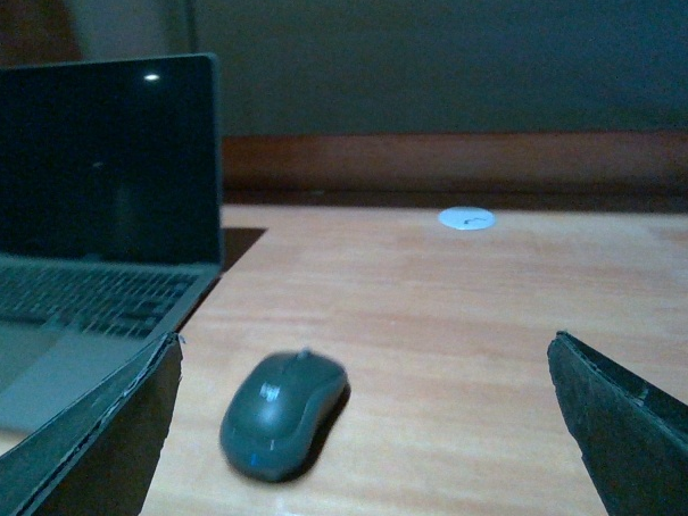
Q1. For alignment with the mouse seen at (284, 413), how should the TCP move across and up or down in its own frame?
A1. 1.2in to the left, 5.2in down

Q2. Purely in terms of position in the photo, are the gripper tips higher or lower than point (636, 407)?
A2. higher

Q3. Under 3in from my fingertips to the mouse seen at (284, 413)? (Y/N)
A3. N

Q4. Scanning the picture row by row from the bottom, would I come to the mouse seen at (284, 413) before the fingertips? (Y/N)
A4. Y

